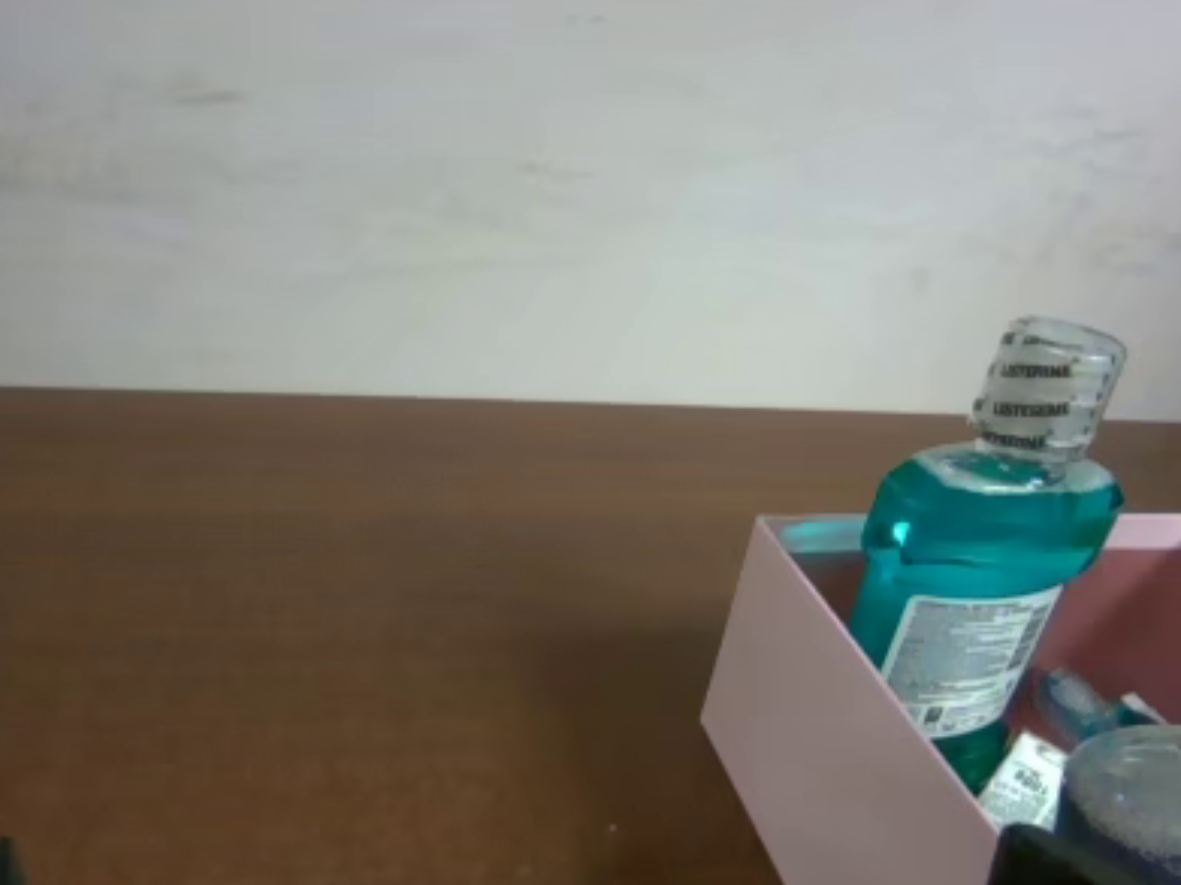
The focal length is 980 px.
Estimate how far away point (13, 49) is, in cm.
49.2
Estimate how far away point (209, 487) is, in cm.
50.3
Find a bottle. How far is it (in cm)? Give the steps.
Location: (992, 514)
Edge pixels: (880, 487), (1071, 578)
Apparent size = sqrt((1071 - 880)^2 + (578 - 487)^2) = 212 px
True size ≈ 6.3 cm
Depth = focal length * true size / apparent size = 980 * 6.3 / 212 = 29.1 cm
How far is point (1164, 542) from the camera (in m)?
0.37
